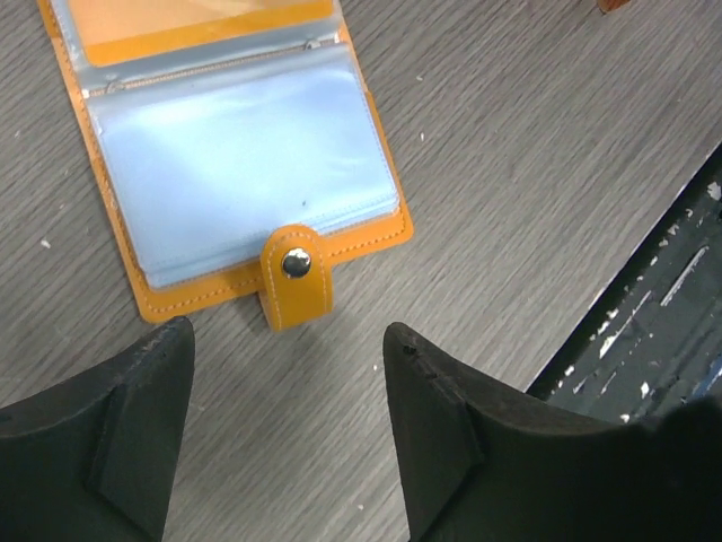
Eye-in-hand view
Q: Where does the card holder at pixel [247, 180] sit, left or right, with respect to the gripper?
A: left
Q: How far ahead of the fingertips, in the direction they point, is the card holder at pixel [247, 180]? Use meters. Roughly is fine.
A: 0.05m
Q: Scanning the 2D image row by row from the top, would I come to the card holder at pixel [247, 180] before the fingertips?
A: yes
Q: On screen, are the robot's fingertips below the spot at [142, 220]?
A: yes
